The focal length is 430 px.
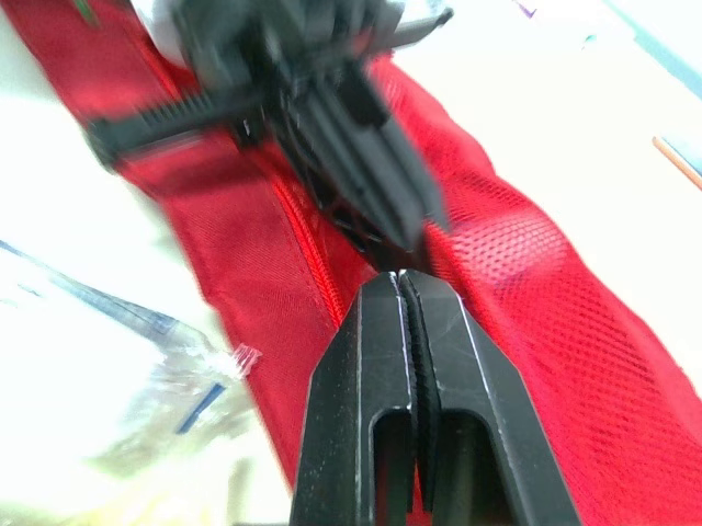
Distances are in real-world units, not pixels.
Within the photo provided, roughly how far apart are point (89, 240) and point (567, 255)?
163mm

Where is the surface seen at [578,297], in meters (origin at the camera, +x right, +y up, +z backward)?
(0.068, -0.010, -0.127)

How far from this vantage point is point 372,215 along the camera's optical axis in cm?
11.2

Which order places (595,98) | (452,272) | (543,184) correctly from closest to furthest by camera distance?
(452,272) < (543,184) < (595,98)

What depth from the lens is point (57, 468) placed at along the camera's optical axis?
10.7 centimetres

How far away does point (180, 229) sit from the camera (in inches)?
6.05

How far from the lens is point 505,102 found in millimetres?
344

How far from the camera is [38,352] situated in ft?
0.363

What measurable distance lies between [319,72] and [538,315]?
9.1cm

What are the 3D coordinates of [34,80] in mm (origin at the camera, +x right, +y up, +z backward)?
(-139, 80, -184)

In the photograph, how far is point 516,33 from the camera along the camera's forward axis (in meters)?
0.453

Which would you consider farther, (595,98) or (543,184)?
(595,98)

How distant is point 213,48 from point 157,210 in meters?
0.074

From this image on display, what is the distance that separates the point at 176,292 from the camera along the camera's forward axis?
150 millimetres

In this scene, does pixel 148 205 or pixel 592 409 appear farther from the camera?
pixel 148 205

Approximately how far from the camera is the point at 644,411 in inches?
4.46

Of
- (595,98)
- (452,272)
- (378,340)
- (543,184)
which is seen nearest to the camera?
(378,340)

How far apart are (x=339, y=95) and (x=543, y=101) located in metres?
0.326

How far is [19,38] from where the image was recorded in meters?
0.194

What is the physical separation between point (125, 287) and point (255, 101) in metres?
0.077

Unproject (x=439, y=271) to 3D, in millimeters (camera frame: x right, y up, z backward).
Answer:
(22, -2, -109)

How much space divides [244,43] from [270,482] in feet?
0.416

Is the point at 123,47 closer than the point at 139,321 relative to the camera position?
No
